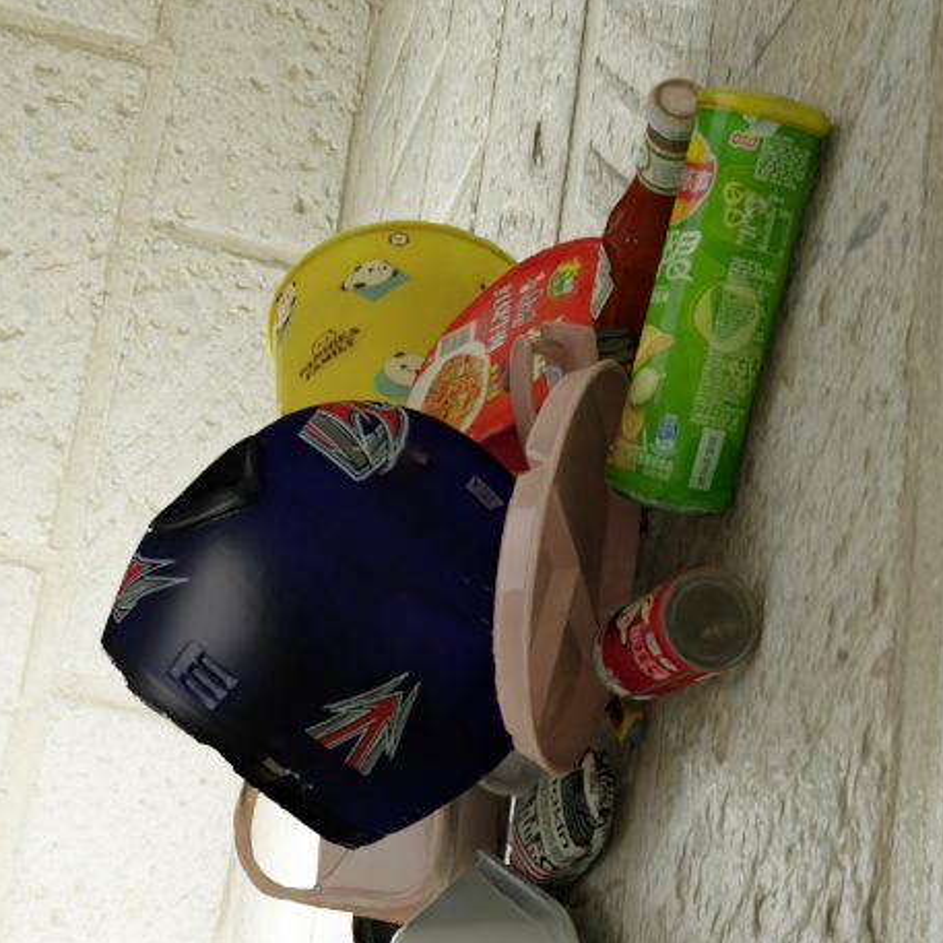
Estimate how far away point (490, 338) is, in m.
1.249
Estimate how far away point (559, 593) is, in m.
1.031
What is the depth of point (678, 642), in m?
0.974
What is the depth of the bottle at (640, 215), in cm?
110.2
